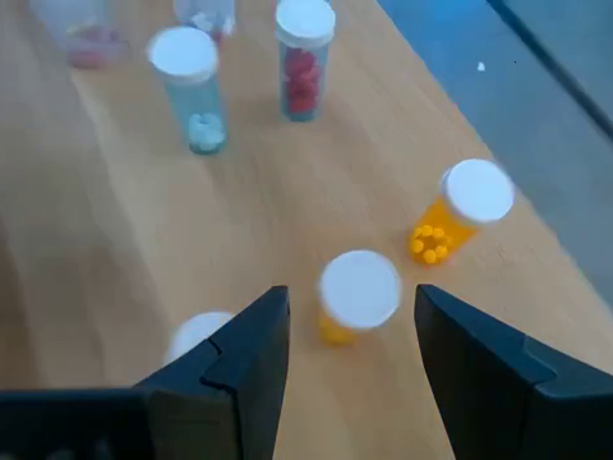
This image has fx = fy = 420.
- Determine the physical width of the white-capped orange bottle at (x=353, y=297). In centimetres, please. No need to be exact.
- 3 cm
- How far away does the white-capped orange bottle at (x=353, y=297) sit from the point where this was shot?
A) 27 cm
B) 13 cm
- B
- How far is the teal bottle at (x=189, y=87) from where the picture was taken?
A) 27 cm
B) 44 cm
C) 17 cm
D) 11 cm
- C
